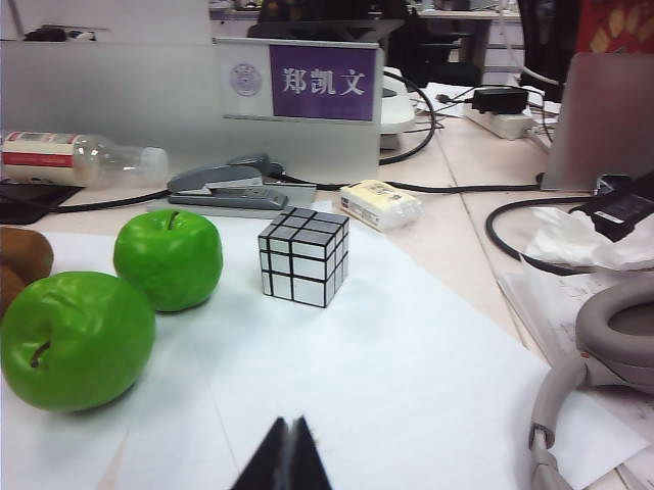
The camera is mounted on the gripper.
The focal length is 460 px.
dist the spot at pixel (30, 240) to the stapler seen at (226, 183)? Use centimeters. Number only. 20.3
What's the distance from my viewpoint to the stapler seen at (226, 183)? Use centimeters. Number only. 52.1
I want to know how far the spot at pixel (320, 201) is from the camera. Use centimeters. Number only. 54.9
